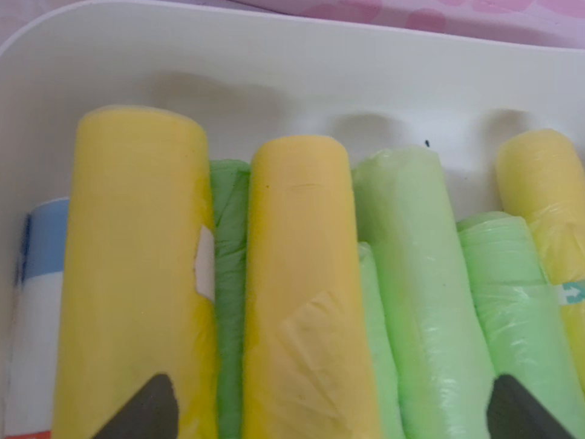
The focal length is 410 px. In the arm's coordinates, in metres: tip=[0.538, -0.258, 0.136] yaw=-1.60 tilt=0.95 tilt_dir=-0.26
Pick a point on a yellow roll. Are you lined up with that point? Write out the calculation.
Yellow roll: pixel (310, 309)
Spot straight below the gripper: (296, 389)
Gap right in the image ≈ 0.004 m
Gap up in the image ≈ 0.022 m
Image right, in the arm's axes = (cos(yaw), sin(yaw)) = (cos(-1.60), sin(-1.60)) = (-0.029, -1.000)
Image up, in the arm's axes = (-sin(yaw), cos(yaw)) = (1.000, -0.029)
Move = gap right × image right + gap up × image up = 0.004 × (-0.029, -1.000) + 0.022 × (1.000, -0.029) = (0.022, -0.005) m
Target = tip + move = (0.538, -0.258) + (0.022, -0.005) = (0.560, -0.263) m
Length of the move = √(0.022² + (-0.005)²) = 0.023 m
Lined up (within 0.02 m)? 0.023 ≥ 0.02, so no
